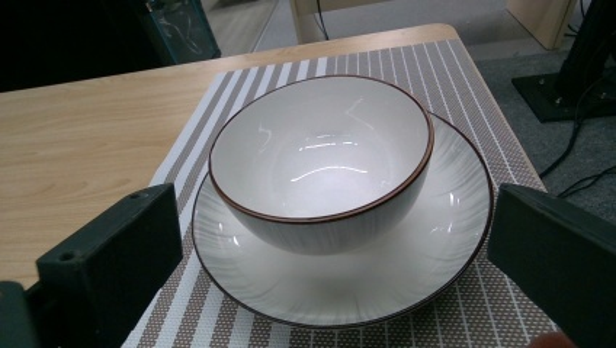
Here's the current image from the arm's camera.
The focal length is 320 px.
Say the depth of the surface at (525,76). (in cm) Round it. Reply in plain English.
Somewhere near 136 cm.
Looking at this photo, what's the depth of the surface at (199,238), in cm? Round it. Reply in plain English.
Depth: 19 cm.
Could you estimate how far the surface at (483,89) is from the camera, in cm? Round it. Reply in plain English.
Roughly 29 cm from the viewpoint.
